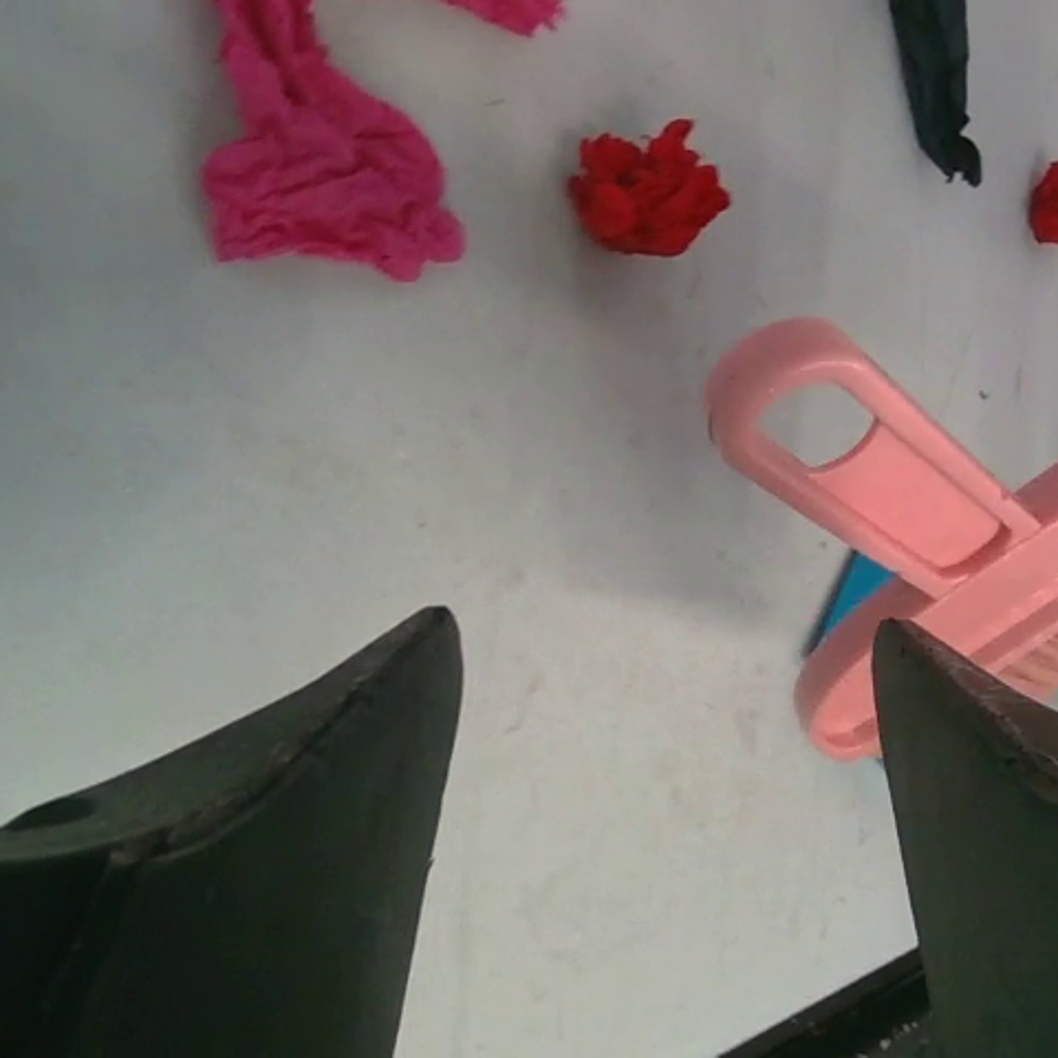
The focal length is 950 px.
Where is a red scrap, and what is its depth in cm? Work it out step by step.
Pixel: (651, 197)
Edge pixels: (576, 207), (719, 178)
Apparent span = sqrt((719 - 576)^2 + (207 - 178)^2) = 146 px
Physical span ≈ 3.7 cm
Distance = focal length * physical span / apparent span = 950 * 3.7 / 146 = 24.1 cm
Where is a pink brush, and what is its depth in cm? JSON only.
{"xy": [1034, 571], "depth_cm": 18.7}
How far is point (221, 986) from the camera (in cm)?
7.3
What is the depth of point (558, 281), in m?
0.242
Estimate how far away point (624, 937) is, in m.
0.266
